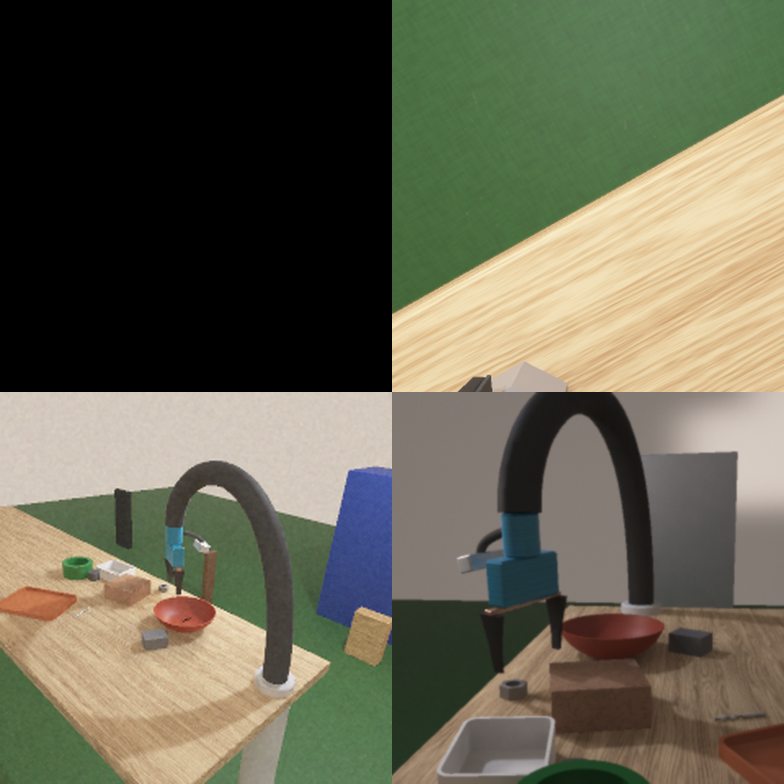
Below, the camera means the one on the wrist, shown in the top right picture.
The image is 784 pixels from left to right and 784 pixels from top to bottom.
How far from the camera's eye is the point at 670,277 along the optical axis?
0.156 metres

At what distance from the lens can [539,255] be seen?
0.527 ft

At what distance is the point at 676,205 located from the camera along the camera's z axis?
0.498 feet

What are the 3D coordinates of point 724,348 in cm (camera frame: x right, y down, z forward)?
(5.2, 5.9, 15.7)

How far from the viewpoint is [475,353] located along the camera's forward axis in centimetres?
16.9

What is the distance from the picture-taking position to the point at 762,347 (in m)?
0.155

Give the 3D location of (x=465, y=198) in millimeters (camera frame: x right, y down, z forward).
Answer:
(-254, 10, 1003)

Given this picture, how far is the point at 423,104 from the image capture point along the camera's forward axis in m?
0.985

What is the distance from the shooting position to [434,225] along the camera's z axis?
3.348 ft

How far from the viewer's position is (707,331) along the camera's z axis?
157 millimetres

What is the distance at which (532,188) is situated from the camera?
981 mm
